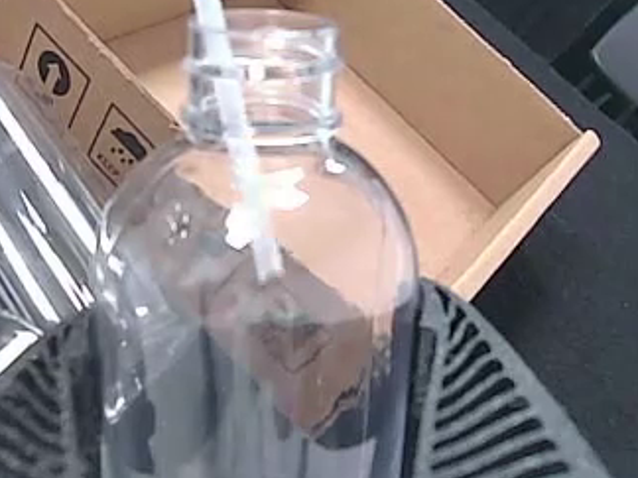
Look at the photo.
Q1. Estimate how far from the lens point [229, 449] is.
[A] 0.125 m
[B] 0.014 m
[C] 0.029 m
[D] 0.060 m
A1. A

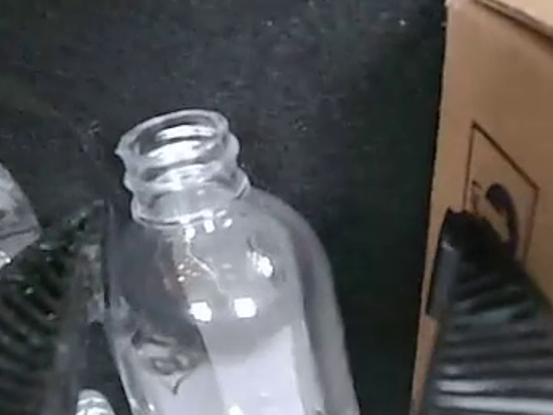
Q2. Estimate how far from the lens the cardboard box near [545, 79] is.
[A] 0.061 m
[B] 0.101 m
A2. B

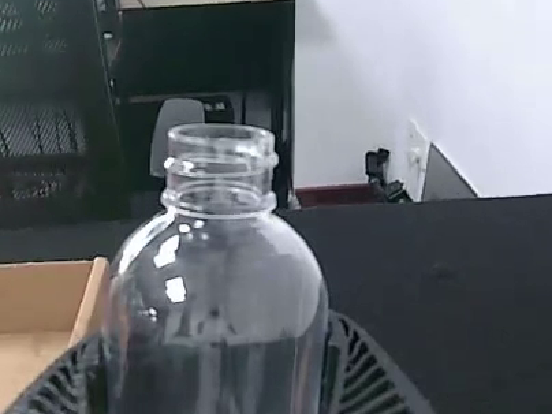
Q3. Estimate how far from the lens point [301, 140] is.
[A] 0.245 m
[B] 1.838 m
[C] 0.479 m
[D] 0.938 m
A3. B

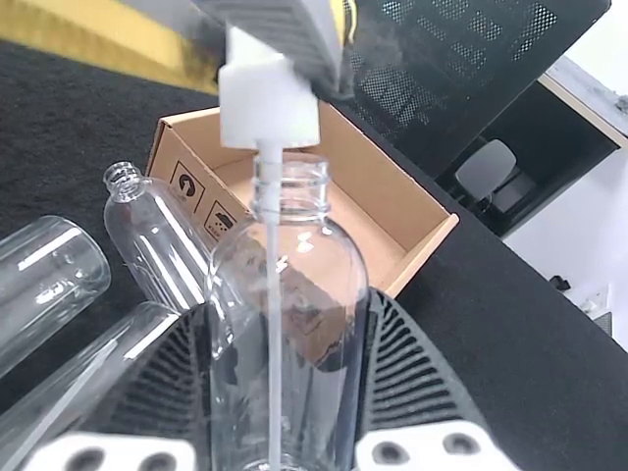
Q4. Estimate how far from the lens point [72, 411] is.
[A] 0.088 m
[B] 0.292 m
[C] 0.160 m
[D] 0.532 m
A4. C

